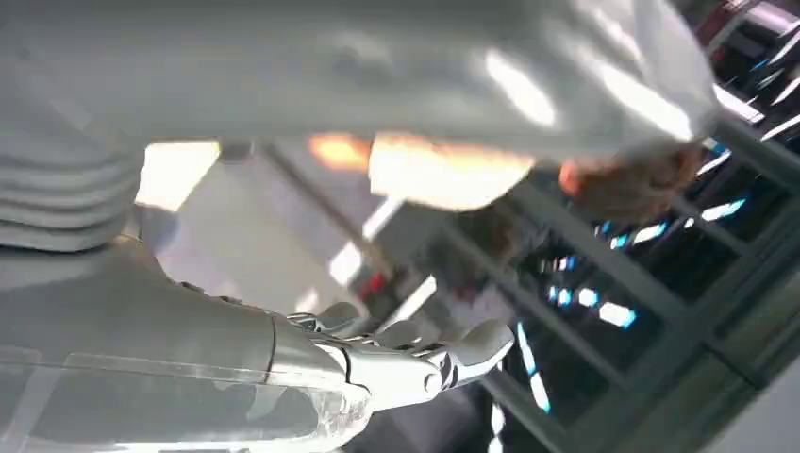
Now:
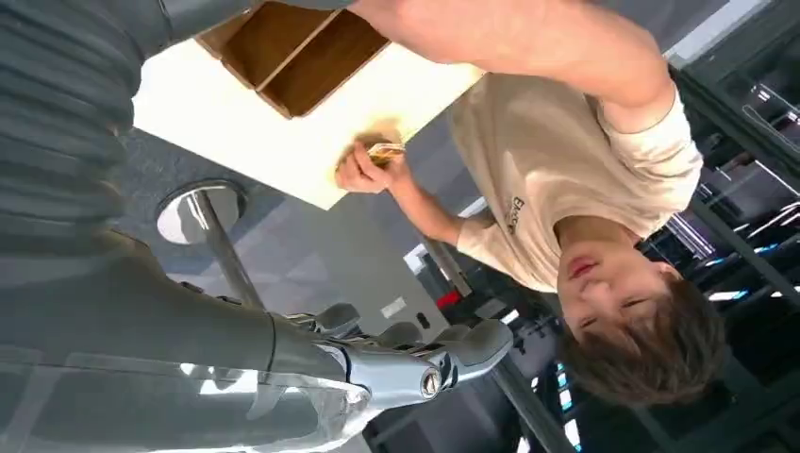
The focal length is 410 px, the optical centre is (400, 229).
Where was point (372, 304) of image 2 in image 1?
[283, 307]
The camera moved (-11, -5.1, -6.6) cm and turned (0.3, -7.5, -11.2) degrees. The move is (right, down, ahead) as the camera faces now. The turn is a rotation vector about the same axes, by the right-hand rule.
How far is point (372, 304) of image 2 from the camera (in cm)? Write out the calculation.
Same point in image 1: (283, 307)
Lens distortion: small
Corrected for the turn = (283, 307) rotated by (-0.3, 7.5, 11.2) degrees = (326, 288)
Disparity in x = 326 − 372 = -46 px
Pixels from centre = 326 − 400 = -74 px
Depth = (focal length × move right − pixels from centre × move ahead) ÷ disparity = (410 × (-11) − (-74) × (-6.6)) ÷ (-46) = (-4510 − 488.4) ÷ (-46) = -4998.4 ÷ (-46) = 108.7 cm
